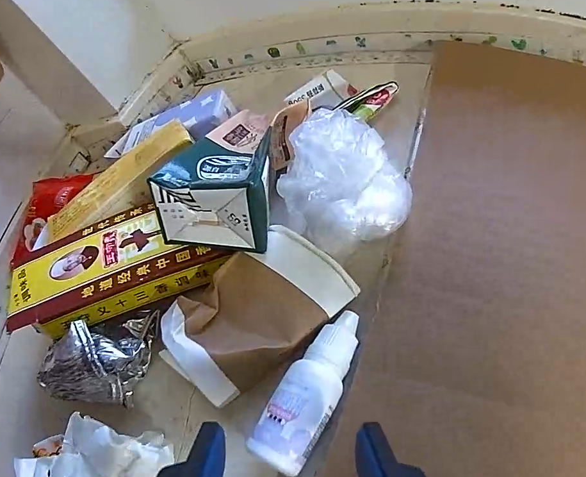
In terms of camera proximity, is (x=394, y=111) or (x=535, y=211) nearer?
(x=535, y=211)

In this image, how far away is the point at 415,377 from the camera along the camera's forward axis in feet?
0.436

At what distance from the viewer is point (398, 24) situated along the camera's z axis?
24.7 cm

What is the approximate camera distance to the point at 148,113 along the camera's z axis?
310mm

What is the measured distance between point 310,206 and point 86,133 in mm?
264

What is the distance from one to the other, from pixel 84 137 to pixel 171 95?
89 millimetres

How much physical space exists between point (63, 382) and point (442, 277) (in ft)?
0.606

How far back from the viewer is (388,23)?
250mm

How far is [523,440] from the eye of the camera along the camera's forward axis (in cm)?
10.6

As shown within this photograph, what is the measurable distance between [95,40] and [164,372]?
0.265m

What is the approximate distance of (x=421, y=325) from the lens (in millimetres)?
143

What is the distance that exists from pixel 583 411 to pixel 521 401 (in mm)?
26

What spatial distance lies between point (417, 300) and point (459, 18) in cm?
20.5

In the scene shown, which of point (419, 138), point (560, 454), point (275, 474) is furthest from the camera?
point (419, 138)

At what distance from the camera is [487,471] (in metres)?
0.105

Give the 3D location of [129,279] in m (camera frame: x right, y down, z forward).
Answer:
(-0.077, 0.017, 0.174)

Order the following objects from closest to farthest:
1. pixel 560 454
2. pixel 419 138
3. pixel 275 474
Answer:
1. pixel 560 454
2. pixel 275 474
3. pixel 419 138

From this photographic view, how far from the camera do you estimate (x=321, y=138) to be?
0.153 metres

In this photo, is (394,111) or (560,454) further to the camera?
(394,111)

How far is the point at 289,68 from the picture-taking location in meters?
0.301

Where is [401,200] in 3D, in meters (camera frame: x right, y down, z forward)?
(0.043, -0.016, 0.156)

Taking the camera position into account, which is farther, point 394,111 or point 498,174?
point 394,111

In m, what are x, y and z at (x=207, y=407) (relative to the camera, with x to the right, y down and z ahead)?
(-0.040, 0.075, 0.164)
